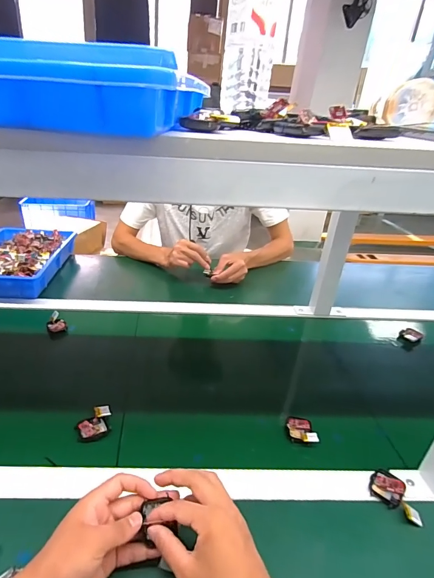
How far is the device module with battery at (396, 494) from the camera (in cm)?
45.8
